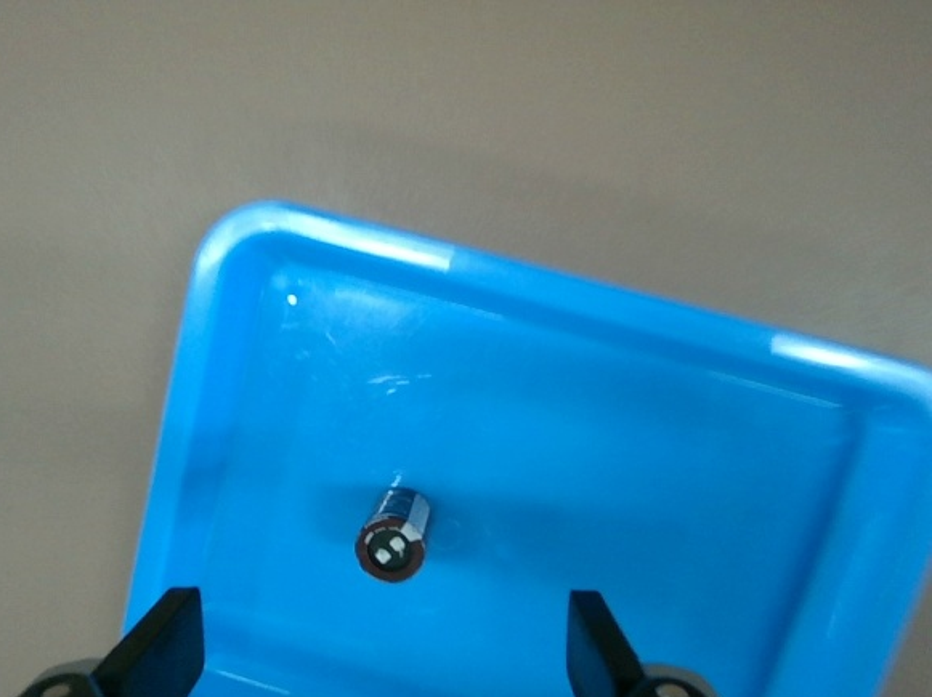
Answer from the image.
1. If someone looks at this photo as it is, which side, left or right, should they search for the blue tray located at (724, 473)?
Right
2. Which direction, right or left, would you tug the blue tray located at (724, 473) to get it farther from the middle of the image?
Right
